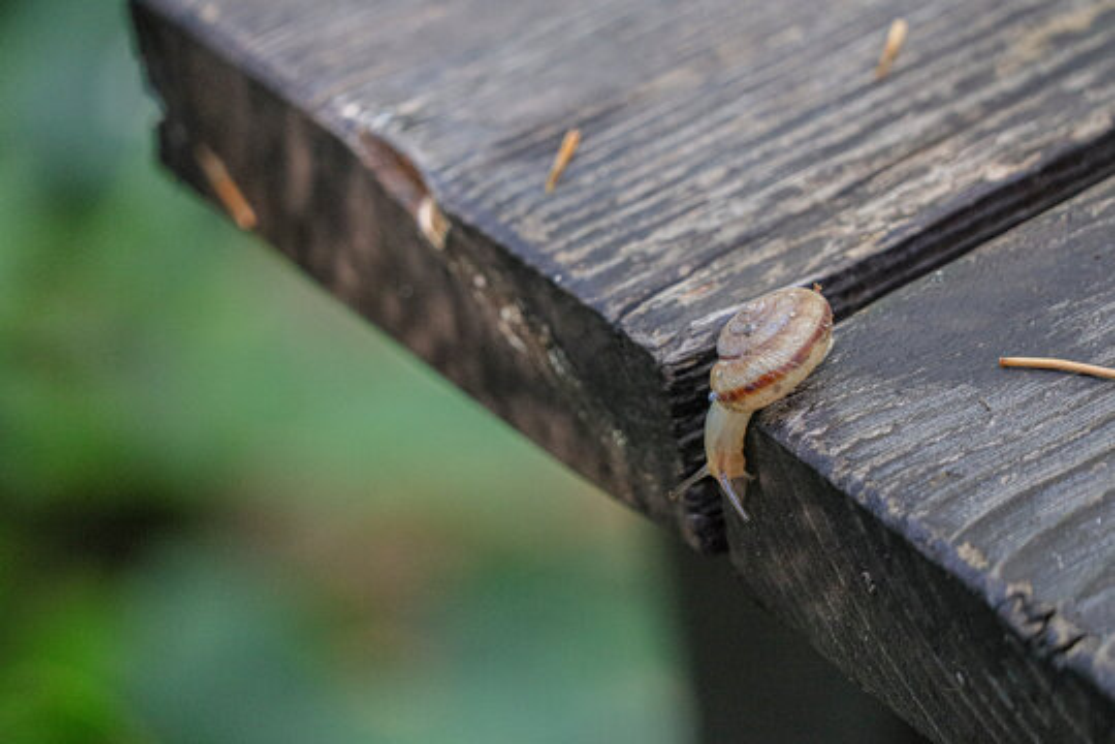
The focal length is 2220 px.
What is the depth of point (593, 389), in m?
0.297
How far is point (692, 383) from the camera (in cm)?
28.0
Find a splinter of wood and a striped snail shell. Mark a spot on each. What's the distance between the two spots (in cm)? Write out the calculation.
Splinter of wood: at (226, 189), depth ≈ 38.6 cm
Striped snail shell: at (758, 377), depth ≈ 26.2 cm
Offset across the image ≈ 8.8 cm
Depth offset = 38.6 − 26.2 = 12.4 cm
Distance = √(offset across the image² + depth offset²) = √(8.8² + 12.4²) = 15.2 cm
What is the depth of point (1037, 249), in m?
0.279
